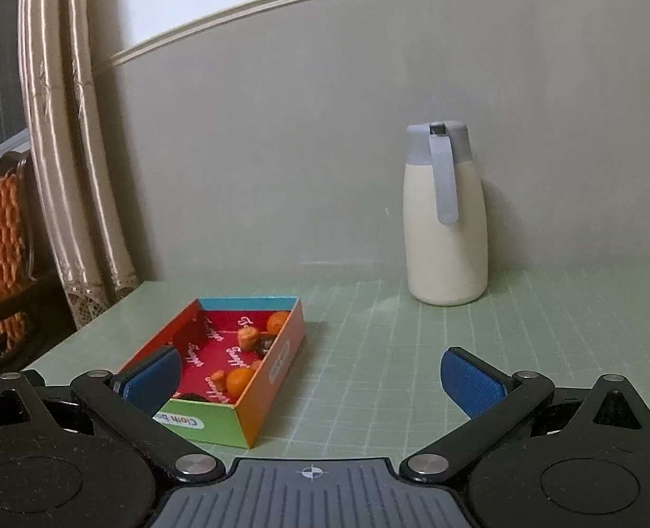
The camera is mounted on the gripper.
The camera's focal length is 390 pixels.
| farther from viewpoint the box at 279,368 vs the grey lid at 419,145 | grey lid |
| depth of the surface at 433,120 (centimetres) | 62.7 |
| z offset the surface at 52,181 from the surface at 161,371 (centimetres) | 61.5 |
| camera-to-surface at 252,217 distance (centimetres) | 78.3 |
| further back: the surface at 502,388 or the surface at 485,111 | surface at 485,111 |
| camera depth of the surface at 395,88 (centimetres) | 62.6 |
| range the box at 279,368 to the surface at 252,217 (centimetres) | 41.1 |
